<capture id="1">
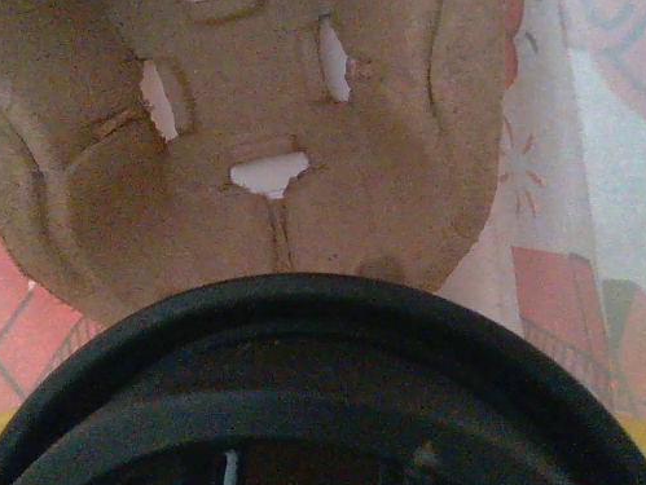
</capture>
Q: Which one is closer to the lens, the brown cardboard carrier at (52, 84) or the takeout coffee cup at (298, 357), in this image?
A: takeout coffee cup
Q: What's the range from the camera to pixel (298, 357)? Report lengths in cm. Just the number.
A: 6.1
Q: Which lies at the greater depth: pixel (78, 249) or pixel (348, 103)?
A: pixel (348, 103)
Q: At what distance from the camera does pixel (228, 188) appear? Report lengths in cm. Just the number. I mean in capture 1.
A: 14.7
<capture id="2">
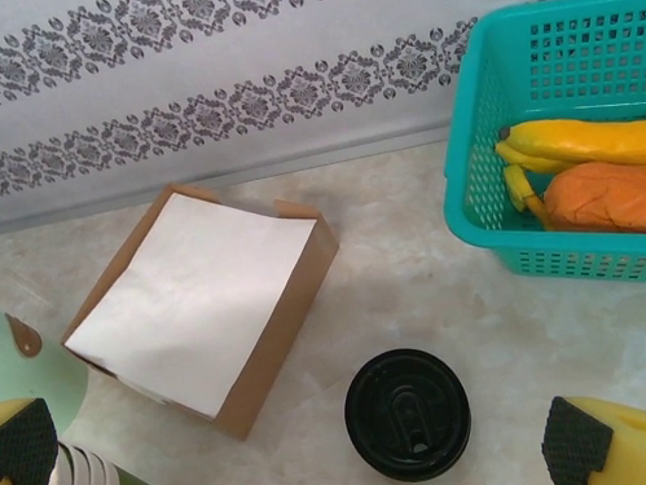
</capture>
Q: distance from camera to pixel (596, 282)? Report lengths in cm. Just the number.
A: 41.6
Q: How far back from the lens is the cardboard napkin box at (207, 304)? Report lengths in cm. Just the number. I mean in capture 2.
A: 47.7
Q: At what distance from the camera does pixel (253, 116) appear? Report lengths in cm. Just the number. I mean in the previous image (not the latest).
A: 14.1
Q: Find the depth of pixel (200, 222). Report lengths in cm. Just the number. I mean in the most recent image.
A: 54.4
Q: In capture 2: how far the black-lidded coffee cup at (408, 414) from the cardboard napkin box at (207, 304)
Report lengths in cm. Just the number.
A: 20.7
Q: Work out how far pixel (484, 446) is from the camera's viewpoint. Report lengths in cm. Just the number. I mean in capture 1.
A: 5.5
